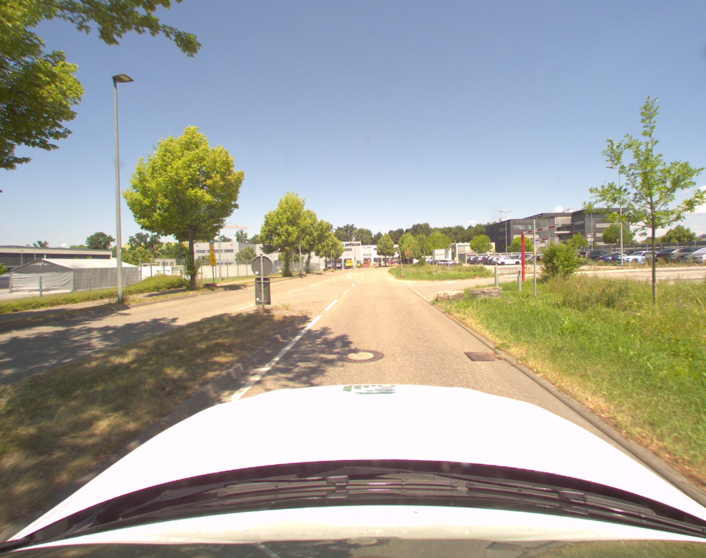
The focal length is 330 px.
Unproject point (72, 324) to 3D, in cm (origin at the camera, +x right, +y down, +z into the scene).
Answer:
(-716, 113, 871)

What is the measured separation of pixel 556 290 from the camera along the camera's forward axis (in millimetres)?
12239

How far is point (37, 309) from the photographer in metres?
13.0

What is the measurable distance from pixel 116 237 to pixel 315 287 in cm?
1153

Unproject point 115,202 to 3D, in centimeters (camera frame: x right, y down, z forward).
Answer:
(-846, -272, 1188)

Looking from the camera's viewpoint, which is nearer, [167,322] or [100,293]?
[167,322]

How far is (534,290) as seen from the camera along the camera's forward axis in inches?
491

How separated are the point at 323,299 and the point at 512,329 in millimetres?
8981

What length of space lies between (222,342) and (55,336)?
4108 millimetres

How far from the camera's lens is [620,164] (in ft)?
22.4

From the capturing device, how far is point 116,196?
11.8 meters

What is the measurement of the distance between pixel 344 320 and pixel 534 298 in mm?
5545

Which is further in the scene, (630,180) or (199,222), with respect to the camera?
(199,222)

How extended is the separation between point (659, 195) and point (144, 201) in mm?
17343

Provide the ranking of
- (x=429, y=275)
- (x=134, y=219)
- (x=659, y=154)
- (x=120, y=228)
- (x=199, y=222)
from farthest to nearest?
(x=429, y=275)
(x=199, y=222)
(x=134, y=219)
(x=120, y=228)
(x=659, y=154)

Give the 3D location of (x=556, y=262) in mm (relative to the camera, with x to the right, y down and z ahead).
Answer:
(9278, -734, 14549)

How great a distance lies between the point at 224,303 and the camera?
13144 mm

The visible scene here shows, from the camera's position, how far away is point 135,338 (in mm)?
7076

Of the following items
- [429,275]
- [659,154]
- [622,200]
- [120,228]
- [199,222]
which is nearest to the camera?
[659,154]

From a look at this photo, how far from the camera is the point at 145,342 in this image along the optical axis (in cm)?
590

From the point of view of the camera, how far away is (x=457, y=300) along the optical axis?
1153cm

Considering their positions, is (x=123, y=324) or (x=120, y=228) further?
(x=120, y=228)

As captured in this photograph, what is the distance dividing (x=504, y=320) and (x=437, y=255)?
68.9 ft
